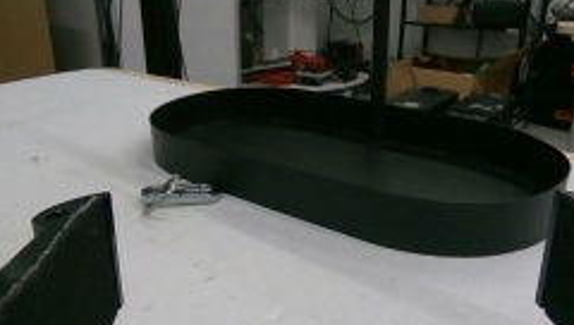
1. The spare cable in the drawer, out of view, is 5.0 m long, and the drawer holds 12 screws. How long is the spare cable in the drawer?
The spare cable is 5.0 m long.
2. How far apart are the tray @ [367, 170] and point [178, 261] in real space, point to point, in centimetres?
16.0 cm
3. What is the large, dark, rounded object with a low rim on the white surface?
It is a black oval tray.
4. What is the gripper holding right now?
Nothing visible
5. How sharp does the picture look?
Slightly blurry and low resolution
